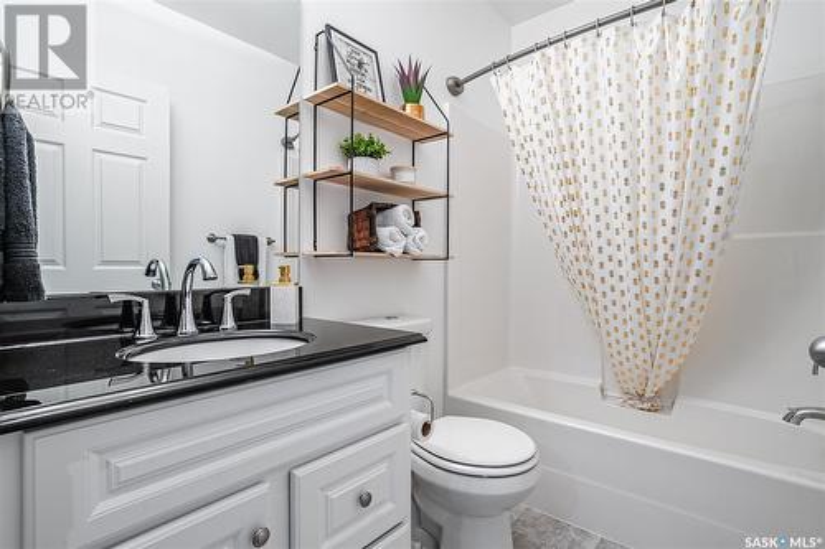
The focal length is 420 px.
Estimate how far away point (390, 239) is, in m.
1.513
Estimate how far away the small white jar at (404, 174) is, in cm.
160.6
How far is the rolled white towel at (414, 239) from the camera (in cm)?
160.2
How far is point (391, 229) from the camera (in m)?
1.502
